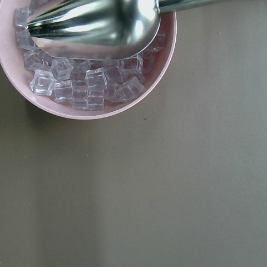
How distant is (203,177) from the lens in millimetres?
376

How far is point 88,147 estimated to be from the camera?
37.2 cm

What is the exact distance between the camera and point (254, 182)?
0.379m

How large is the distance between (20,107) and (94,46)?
0.524 feet

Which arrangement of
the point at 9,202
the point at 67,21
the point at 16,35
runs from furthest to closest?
the point at 9,202 > the point at 16,35 > the point at 67,21

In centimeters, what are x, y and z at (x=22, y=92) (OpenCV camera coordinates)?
(-12.2, -4.6, 27.7)

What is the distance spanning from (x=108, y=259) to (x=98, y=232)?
0.041m

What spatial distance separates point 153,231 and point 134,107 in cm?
18.1

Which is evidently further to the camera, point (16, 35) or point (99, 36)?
point (16, 35)

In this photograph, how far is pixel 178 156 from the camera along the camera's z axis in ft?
1.233

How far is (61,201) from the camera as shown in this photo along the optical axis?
0.369m

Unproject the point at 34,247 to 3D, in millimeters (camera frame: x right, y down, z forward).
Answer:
(-144, 166, 367)

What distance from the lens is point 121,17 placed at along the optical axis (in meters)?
0.265

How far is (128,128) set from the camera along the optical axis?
1.227 ft

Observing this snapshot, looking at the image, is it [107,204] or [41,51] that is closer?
[41,51]

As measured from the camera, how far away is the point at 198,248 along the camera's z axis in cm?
37.5

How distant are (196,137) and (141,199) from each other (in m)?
0.121

